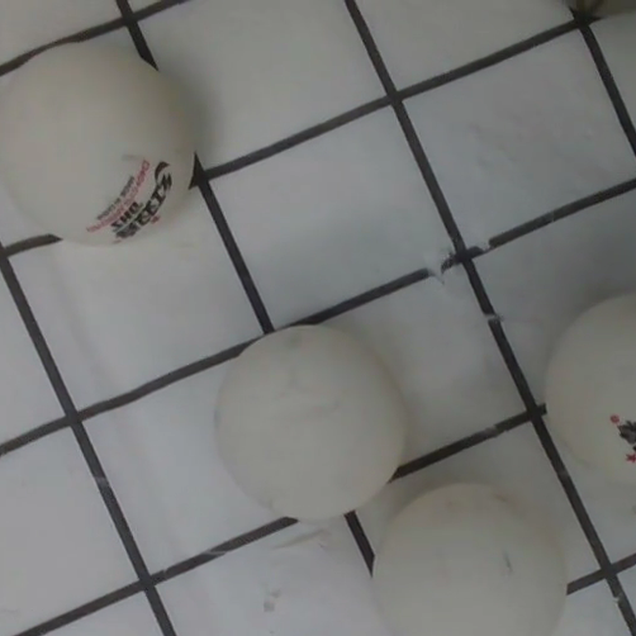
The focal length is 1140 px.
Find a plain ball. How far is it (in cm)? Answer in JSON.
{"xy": [309, 400], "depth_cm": 22.1}
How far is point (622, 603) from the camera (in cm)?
25.8
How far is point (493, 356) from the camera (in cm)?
26.1
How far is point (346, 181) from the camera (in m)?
0.261
